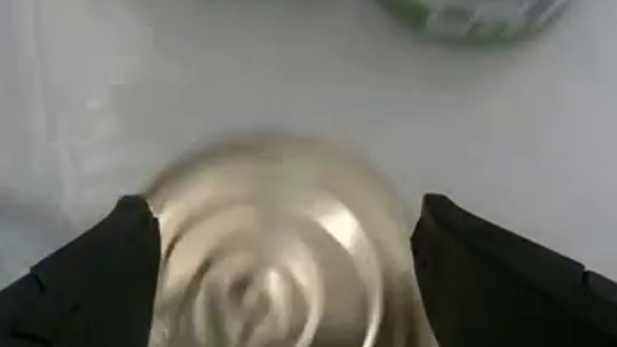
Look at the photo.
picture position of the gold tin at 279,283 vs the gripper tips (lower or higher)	lower
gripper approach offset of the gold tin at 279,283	30 millimetres
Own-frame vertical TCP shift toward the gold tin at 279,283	down
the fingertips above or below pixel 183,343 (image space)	above
